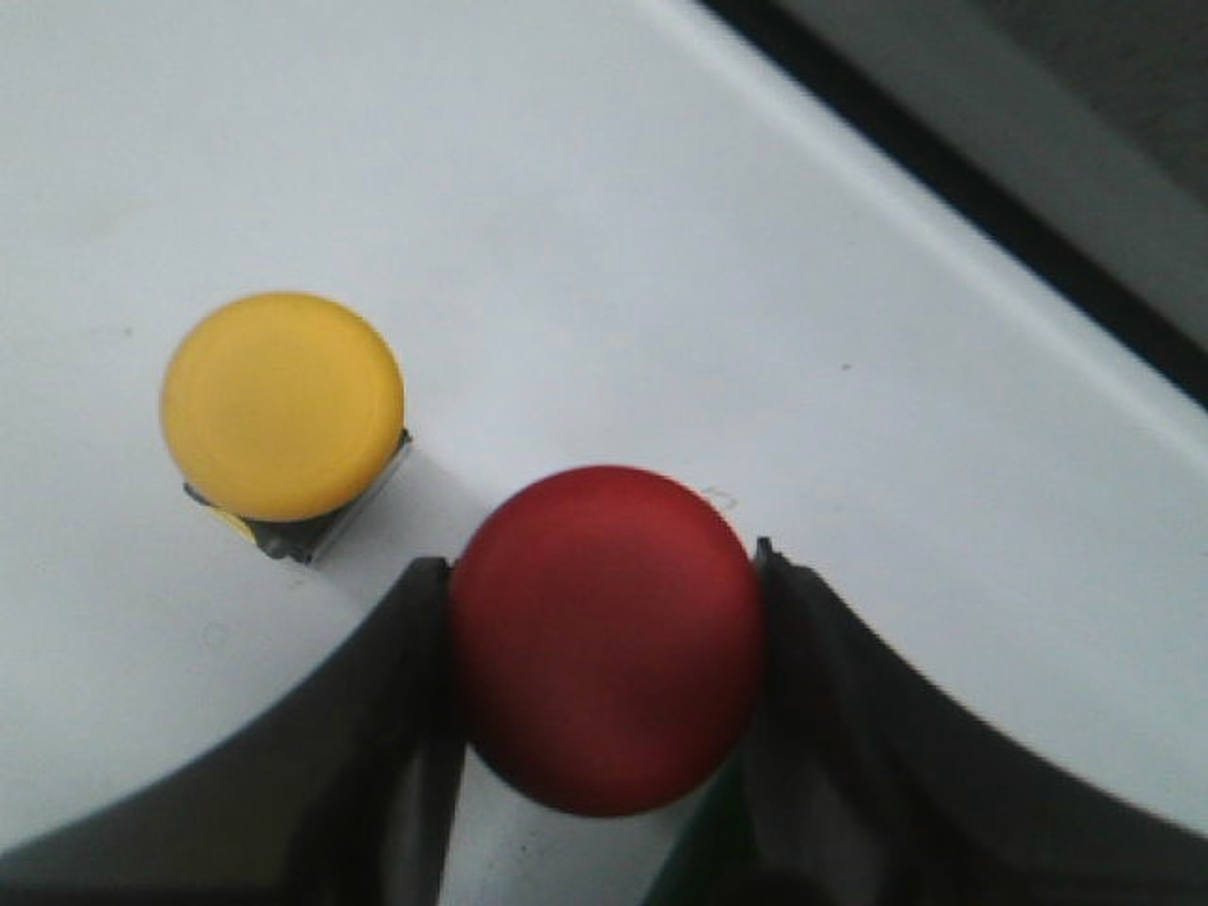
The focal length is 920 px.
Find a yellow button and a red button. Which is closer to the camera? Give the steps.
Yellow button: pixel (284, 387), depth ≈ 15.6 cm
Red button: pixel (606, 612), depth ≈ 11.0 cm
Depths: 11.0 < 15.6
Closer: red button
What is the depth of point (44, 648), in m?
0.204
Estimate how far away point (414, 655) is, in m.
0.097
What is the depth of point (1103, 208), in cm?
26.0
